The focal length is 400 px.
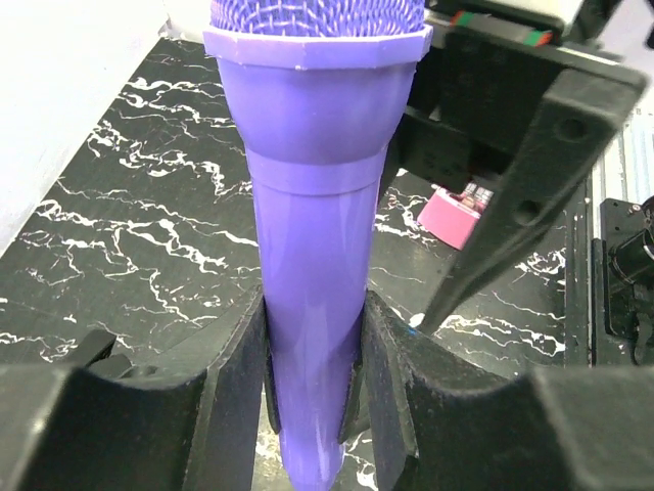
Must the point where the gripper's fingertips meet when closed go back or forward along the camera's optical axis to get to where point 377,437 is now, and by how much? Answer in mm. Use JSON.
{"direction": "back", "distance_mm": 51}

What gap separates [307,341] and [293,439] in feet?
0.178

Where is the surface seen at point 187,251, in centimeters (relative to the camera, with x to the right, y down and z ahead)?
(-17.0, 0.3, 51.7)

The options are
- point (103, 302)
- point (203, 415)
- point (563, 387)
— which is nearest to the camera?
point (563, 387)

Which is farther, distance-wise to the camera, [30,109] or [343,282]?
[30,109]

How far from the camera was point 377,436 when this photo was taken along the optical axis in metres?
0.099

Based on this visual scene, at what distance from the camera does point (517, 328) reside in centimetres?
47.3

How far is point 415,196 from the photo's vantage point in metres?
0.556

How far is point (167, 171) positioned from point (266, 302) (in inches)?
19.95

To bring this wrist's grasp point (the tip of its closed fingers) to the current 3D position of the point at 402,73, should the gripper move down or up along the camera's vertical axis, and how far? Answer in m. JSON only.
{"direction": "up", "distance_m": 0.056}

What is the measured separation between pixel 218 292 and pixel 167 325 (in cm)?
7.0

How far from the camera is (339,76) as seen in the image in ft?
0.261

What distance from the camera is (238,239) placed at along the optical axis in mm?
524

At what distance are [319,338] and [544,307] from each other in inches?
17.99

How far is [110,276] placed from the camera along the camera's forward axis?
499 millimetres

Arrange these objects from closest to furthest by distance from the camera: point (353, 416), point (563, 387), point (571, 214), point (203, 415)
point (563, 387), point (203, 415), point (353, 416), point (571, 214)

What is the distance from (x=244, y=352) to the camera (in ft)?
0.313

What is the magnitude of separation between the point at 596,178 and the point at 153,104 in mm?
681

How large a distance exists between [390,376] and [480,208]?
43.7 cm

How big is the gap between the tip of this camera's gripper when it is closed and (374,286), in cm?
35.4

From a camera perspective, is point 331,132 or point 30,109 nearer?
point 331,132

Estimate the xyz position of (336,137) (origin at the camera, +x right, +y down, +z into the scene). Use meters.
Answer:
(0.004, -0.025, 0.088)

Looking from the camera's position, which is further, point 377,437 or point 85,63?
point 85,63

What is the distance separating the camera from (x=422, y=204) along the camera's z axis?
0.551 m

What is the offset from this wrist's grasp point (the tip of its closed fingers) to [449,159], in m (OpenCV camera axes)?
(0.063, -0.061, 0.040)

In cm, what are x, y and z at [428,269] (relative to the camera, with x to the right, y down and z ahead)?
(13.8, 2.6, 50.6)

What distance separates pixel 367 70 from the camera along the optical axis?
8.0 cm
